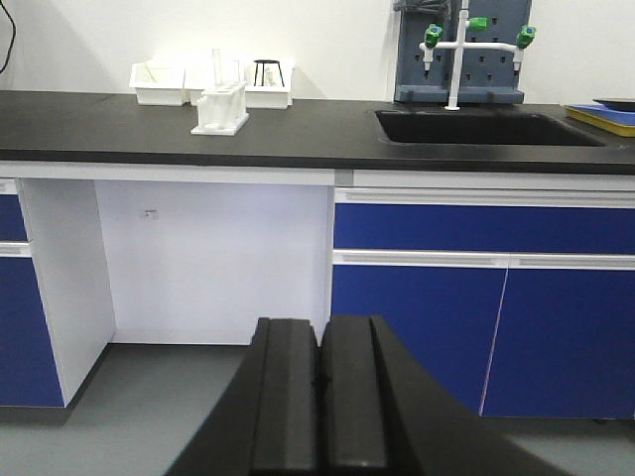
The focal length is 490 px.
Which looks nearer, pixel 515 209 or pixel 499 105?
pixel 515 209

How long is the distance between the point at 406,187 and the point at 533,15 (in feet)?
3.164

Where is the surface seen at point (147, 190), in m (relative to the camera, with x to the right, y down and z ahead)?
(-0.491, -0.090, 1.421)

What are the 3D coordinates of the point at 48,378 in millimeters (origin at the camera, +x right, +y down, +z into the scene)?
(-679, 395, 1248)

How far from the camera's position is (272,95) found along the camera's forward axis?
1.469 meters

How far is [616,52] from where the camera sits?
1.641m

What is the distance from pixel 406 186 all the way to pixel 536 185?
0.268 m

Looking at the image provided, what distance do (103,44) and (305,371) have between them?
179.1 cm

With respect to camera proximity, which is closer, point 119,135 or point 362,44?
point 119,135

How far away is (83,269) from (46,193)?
0.940 feet

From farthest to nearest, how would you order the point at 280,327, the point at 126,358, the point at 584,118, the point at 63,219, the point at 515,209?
the point at 126,358 > the point at 584,118 > the point at 63,219 > the point at 515,209 > the point at 280,327

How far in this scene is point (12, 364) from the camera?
121.9 cm

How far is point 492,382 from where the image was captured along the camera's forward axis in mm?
1231

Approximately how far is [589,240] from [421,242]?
36.6 cm

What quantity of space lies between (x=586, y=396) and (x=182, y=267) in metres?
1.167

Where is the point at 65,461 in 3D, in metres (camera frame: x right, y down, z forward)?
(-0.614, 0.587, 1.207)

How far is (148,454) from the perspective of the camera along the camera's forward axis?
123.8cm

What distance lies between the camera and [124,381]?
4.873 feet

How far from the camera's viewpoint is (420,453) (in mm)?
66

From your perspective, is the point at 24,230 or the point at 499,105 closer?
the point at 24,230

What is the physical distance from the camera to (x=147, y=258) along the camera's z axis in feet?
4.939

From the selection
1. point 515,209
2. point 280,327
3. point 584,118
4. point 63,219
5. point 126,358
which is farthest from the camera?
point 126,358

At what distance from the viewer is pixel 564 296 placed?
1.135 metres
